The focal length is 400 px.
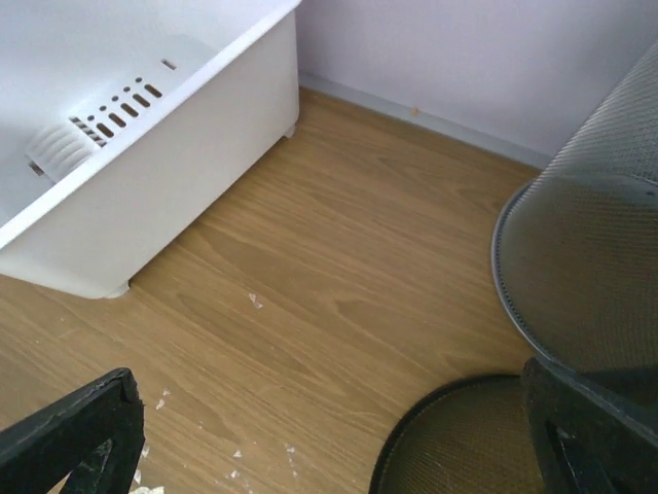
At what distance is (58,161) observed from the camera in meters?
0.45

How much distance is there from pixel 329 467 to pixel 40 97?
47.5 cm

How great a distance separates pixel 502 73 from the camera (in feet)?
1.25

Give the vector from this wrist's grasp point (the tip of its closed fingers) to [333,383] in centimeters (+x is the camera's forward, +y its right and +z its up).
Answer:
(26.1, 0.2, -8.6)

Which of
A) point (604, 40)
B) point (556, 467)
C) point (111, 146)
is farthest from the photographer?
point (604, 40)

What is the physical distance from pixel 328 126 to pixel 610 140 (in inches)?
11.86

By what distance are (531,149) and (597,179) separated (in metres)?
0.21

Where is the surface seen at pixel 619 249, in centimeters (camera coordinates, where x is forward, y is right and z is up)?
(24.1, 17.5, -0.1)

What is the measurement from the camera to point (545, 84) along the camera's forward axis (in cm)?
37.0

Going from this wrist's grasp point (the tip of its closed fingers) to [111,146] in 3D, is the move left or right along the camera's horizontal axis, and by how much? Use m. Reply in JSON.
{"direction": "left", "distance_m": 0.146}

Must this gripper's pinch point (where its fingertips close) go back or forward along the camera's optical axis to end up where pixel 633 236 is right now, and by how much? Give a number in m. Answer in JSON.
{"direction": "forward", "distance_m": 0.132}

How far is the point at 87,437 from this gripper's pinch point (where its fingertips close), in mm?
51

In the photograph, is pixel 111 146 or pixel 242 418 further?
pixel 242 418

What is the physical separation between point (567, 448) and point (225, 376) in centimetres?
32.7

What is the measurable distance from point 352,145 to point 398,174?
2.53 inches

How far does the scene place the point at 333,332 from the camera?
0.37 m

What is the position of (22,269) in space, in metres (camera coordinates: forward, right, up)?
(0.272, -0.211, -0.014)

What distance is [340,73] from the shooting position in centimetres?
48.1

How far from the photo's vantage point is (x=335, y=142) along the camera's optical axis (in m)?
0.46

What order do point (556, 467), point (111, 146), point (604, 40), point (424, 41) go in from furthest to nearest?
point (424, 41), point (604, 40), point (111, 146), point (556, 467)

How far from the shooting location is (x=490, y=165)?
435mm

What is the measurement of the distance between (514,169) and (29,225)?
1.419 ft

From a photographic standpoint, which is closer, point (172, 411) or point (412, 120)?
point (172, 411)

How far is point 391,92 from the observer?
469 mm

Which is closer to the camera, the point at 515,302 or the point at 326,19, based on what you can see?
the point at 515,302

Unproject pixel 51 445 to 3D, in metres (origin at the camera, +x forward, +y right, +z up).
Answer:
(0.067, -0.047, -0.033)

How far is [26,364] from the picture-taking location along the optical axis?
1.251 feet
